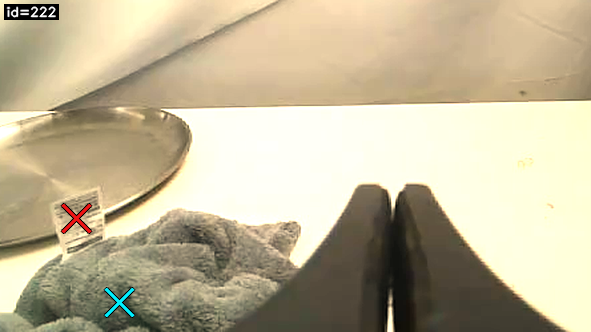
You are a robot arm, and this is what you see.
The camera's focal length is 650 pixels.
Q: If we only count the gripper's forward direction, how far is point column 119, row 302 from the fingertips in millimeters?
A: ~191 millimetres.
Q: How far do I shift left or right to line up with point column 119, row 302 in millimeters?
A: 140 millimetres to the left.
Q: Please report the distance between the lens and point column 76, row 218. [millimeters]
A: ~432 millimetres.
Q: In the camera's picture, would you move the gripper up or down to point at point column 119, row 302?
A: Down.
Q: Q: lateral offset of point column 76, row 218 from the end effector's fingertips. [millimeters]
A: 199 millimetres to the left.
